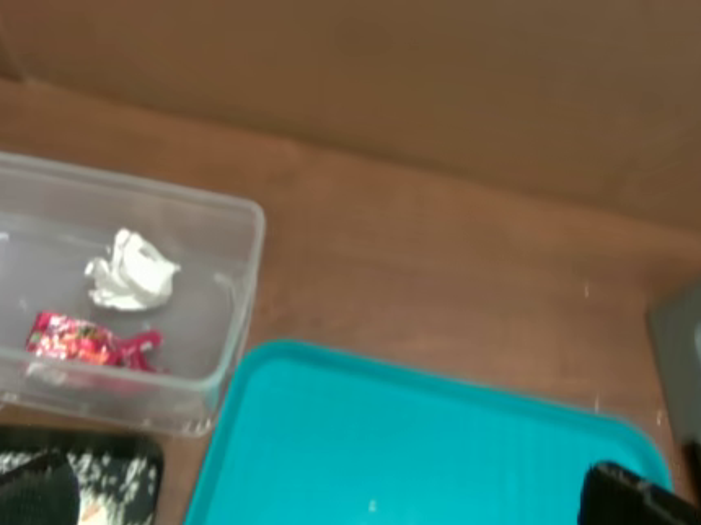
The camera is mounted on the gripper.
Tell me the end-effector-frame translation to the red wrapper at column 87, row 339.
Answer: Left by 21.6 cm; down by 16.9 cm; forward by 33.1 cm
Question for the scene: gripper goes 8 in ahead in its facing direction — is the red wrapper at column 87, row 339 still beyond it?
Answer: Yes
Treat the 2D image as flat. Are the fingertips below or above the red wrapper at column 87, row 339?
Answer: Below
